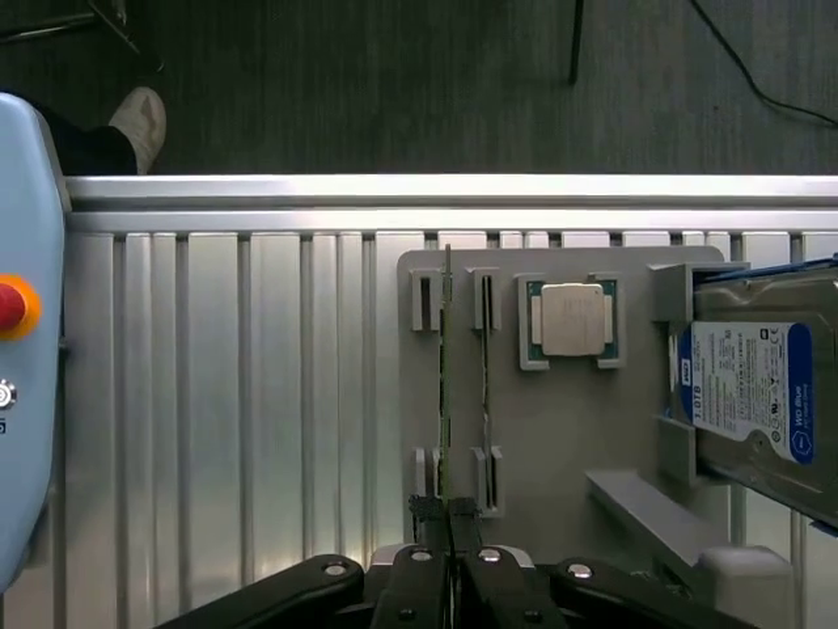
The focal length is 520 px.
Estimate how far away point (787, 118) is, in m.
1.222
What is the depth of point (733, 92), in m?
1.218
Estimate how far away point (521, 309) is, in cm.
31.2
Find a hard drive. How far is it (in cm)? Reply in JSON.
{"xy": [757, 383], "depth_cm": 23.9}
